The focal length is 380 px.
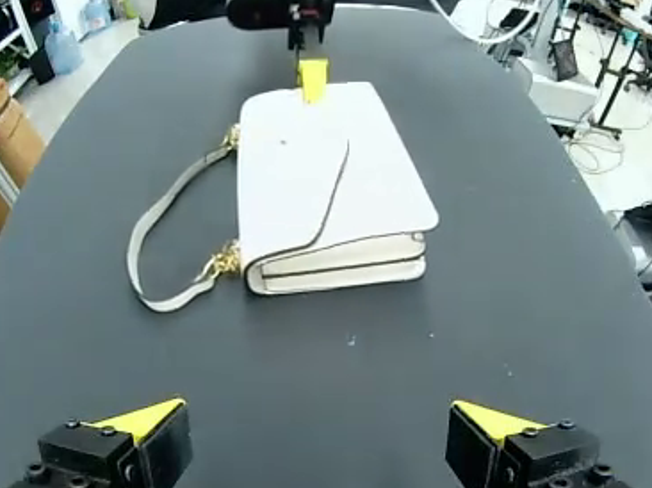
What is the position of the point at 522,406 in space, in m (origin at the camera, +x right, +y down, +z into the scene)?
(0.137, 0.109, 0.217)

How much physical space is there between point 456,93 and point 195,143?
33.5 cm

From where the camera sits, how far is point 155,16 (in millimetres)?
1223

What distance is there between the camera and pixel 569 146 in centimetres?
166.2

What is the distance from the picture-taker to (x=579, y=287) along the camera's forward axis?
274 millimetres

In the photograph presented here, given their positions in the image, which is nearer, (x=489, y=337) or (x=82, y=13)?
(x=489, y=337)

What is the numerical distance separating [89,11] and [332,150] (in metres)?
4.438

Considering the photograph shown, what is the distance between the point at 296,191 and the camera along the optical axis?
26.4 centimetres

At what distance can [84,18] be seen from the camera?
115.57 inches

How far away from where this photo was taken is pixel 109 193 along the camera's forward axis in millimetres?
349

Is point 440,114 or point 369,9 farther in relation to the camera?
point 369,9

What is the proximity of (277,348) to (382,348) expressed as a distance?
7.2 centimetres

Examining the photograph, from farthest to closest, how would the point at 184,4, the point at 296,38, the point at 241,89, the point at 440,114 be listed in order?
1. the point at 184,4
2. the point at 241,89
3. the point at 440,114
4. the point at 296,38

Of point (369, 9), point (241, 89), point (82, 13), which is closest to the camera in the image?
point (241, 89)

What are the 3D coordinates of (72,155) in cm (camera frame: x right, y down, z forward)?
(-32.7, -12.3, 40.1)

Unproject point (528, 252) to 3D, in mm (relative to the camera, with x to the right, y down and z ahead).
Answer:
(177, 4, 296)

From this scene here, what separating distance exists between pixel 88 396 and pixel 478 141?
44.5 cm

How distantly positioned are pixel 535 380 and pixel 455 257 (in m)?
0.117

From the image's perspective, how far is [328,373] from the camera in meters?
0.237

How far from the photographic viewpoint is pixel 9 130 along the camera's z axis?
0.712 meters

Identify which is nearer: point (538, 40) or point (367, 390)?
point (367, 390)

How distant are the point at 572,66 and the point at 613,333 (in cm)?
191.0

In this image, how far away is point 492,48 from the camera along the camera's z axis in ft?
6.361
